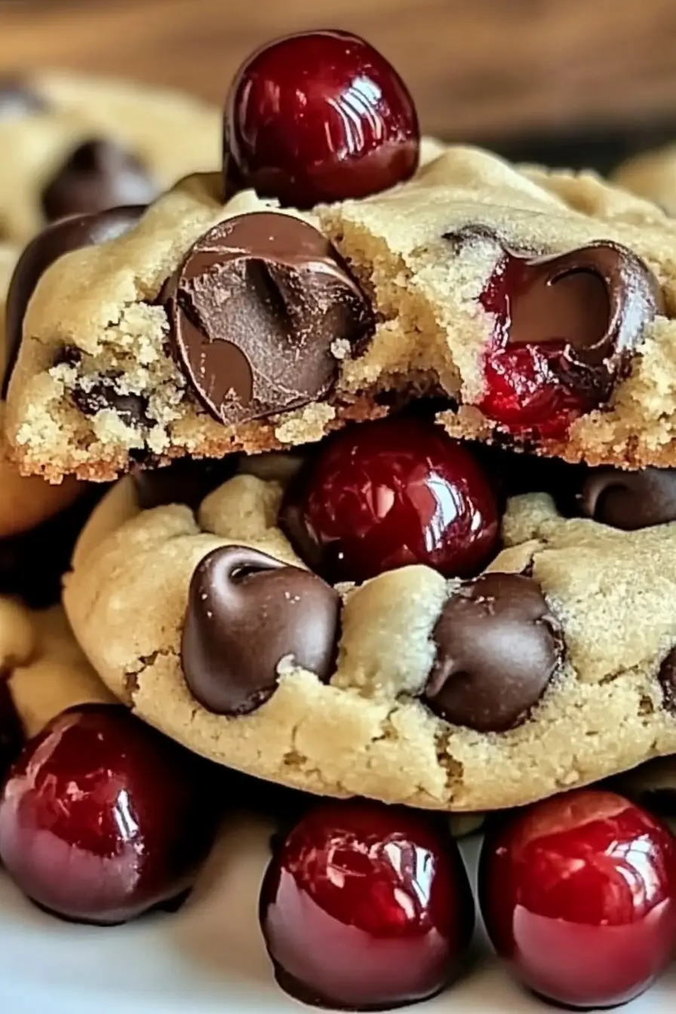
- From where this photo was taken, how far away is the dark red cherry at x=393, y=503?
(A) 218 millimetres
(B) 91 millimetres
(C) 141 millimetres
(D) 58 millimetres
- (A)
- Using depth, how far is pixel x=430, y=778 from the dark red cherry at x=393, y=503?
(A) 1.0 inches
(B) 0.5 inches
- (A)
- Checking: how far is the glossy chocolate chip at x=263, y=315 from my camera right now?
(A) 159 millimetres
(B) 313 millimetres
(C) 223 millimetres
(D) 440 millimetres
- (C)
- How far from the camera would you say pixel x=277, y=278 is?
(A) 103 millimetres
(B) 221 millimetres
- (B)
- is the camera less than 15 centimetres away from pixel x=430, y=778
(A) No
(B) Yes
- (A)
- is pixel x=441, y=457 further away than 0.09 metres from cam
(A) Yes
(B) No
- (A)
